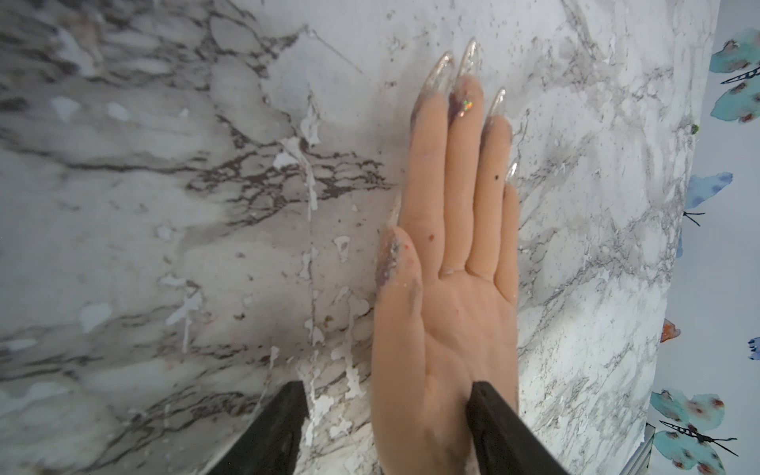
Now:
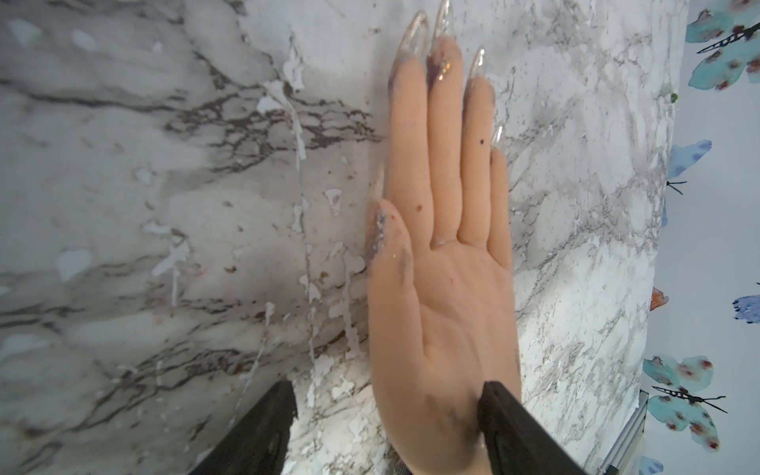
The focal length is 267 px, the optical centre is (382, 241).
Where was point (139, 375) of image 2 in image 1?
[148, 418]
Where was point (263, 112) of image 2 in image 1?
[278, 167]
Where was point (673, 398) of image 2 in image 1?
[680, 435]
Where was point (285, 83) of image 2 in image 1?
[301, 139]
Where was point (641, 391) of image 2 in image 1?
[648, 424]
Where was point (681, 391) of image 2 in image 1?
[689, 428]
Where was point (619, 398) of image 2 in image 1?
[623, 433]
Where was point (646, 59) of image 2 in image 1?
[666, 92]
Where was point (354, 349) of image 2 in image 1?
[354, 389]
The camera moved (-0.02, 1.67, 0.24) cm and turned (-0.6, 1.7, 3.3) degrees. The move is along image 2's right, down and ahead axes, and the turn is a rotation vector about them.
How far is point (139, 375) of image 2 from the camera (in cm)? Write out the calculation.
Same point in image 1: (148, 418)
Lens distortion: small, but non-square pixels can throw off triangulation
Depth by eye ≈ 7.5 cm
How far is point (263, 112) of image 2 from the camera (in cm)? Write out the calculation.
Same point in image 1: (278, 167)
Lens distortion: small
Corrected for the turn = (278, 167) rotated by (0.6, -1.7, -3.3) degrees = (264, 169)
Parallax in y = 169 - 112 = 57 px
Pixels from centre = 169 - 241 = -72 px
Depth = (focal length × move down - pixels from centre × move ahead) / parallax = (267 × 1.67 - (-72) × 0.24) / 57 = (445.89 - (-17.28)) / 57 = 463.17 / 57 = 8.1 cm
